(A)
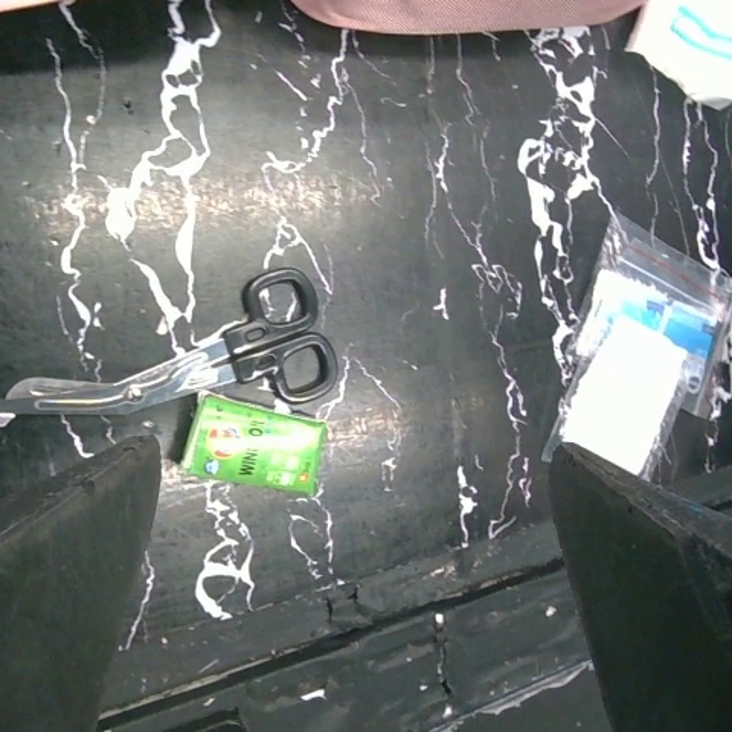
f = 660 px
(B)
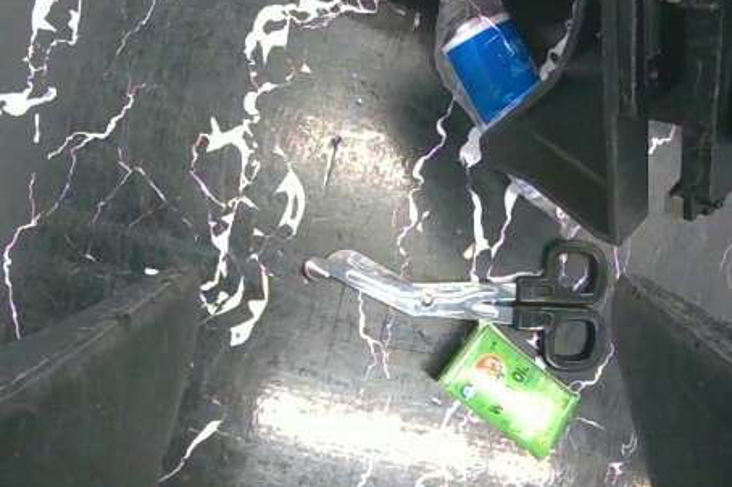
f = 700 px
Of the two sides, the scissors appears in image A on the left.
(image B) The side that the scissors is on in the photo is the right.
